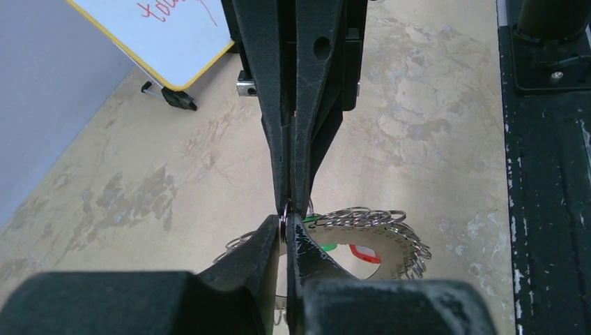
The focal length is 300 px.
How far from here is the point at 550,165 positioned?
27.5 centimetres

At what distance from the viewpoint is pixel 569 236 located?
239 millimetres

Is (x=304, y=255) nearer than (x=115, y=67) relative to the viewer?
Yes

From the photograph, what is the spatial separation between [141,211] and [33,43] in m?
0.404

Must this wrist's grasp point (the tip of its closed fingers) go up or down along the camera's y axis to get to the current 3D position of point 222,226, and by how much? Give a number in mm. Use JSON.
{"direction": "down", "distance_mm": 41}

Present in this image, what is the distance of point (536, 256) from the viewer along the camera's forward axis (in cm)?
23.9

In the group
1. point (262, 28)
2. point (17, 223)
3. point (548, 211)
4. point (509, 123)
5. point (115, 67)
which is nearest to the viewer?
point (262, 28)

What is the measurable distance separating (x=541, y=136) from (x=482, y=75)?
0.353ft

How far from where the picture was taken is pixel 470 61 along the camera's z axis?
0.379 metres

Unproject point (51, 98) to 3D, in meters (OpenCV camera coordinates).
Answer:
(-0.474, -0.138, 0.564)

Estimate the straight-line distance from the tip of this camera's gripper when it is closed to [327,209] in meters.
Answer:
0.180

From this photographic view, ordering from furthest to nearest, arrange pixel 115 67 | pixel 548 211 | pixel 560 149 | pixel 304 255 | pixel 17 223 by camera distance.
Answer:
pixel 115 67 → pixel 17 223 → pixel 560 149 → pixel 548 211 → pixel 304 255

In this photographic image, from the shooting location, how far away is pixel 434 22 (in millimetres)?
441

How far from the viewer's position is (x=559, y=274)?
0.748ft

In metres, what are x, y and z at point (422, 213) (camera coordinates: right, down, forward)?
(0.119, 0.041, 0.290)

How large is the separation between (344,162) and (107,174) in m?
0.380

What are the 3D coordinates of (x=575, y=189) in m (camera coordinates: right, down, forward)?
(0.239, 0.016, 0.257)

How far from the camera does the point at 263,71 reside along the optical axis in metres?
0.136

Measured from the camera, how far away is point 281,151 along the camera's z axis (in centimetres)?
13.9

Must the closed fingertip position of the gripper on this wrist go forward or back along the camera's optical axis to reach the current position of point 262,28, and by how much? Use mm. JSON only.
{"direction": "back", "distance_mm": 19}

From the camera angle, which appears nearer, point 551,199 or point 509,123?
point 551,199

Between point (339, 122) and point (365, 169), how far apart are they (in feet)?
0.528

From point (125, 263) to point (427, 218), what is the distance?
0.352m

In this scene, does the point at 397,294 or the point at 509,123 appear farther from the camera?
the point at 509,123

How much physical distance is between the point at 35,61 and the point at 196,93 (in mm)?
304

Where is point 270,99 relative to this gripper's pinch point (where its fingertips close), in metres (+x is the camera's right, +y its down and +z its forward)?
(-0.006, -0.057, -0.011)

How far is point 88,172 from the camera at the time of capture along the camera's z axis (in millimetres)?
493
